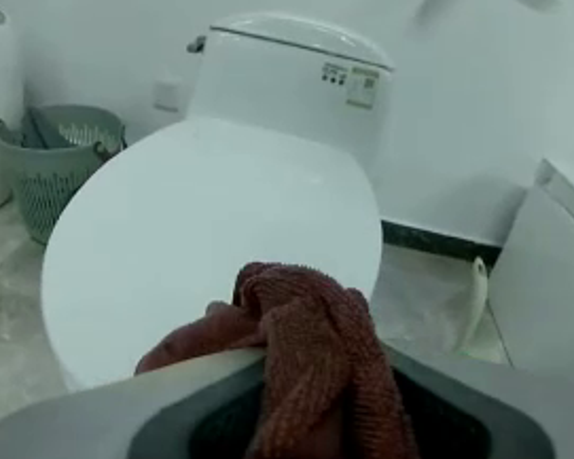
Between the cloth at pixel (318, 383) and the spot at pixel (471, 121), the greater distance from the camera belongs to the spot at pixel (471, 121).
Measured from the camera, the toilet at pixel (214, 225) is 13.2 in away.
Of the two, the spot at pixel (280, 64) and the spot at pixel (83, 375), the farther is the spot at pixel (280, 64).
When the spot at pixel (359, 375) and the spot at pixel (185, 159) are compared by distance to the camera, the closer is the spot at pixel (359, 375).
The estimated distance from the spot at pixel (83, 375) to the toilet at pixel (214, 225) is 7.3 in.
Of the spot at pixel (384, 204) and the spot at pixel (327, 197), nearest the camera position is the spot at pixel (327, 197).
